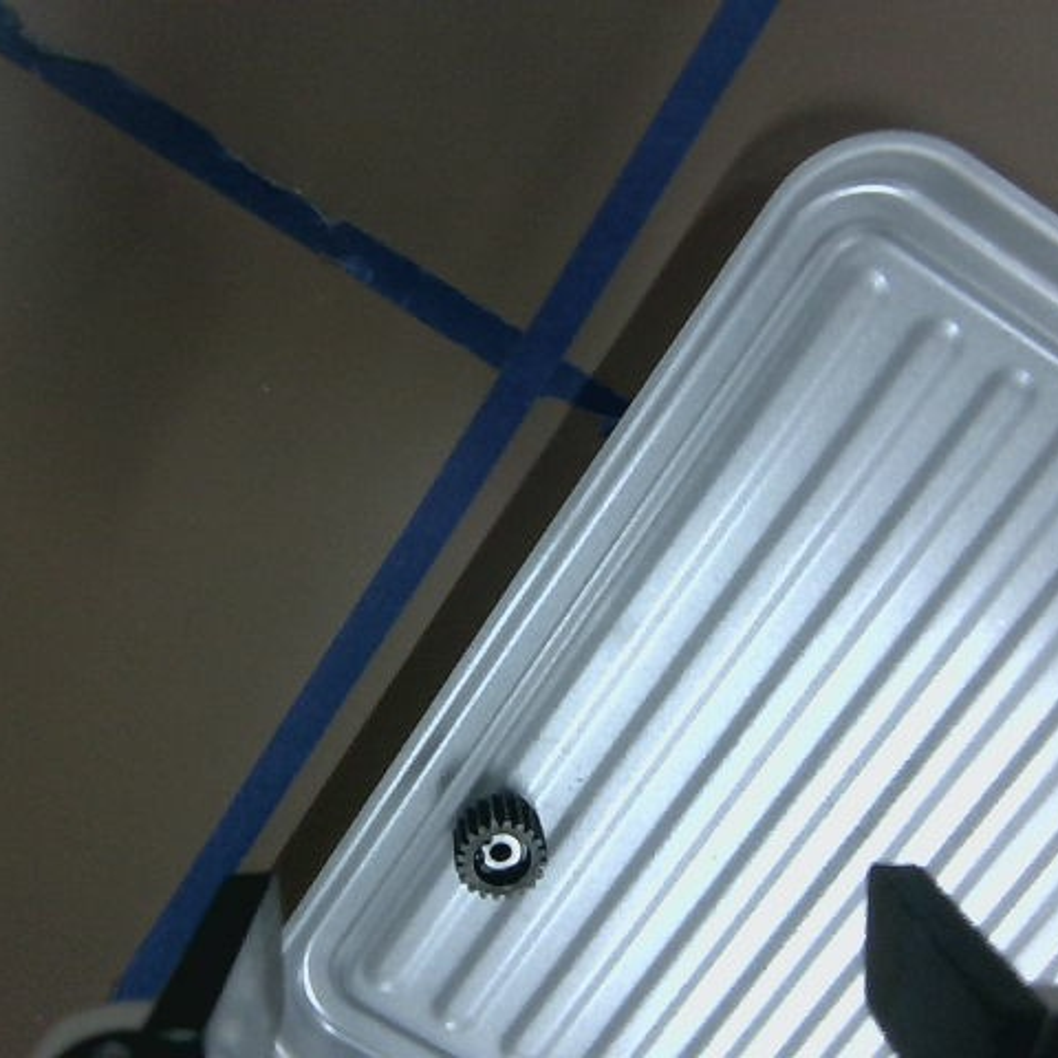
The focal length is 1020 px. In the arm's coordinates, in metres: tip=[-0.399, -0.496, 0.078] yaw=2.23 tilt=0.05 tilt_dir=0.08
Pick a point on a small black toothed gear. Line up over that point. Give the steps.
Small black toothed gear: at (499, 836)
Going straight down, the gripper lands at: (553, 729)
Error right in the picture ≈ -0.013 m
Error up in the picture ≈ -0.023 m
Picture right, in the arm's axes = (cos(yaw), sin(yaw)) = (cos(2.23), sin(2.23)) = (-0.612, 0.790)
Picture up, in the arm's axes = (-sin(yaw), cos(yaw)) = (-0.790, -0.612)
Move = error right × picture right + error up × picture up = -0.013 × (-0.612, 0.790) + (-0.023) × (-0.790, -0.612) = (0.026, 0.004) m
Target = tip + move = (-0.399, -0.496) + (0.026, 0.004) = (-0.373, -0.492) m
Length of the move = √(0.026² + 0.004²) = 0.026 m
Already lined up (within 0.02 m)? 0.026 ≥ 0.02, so no
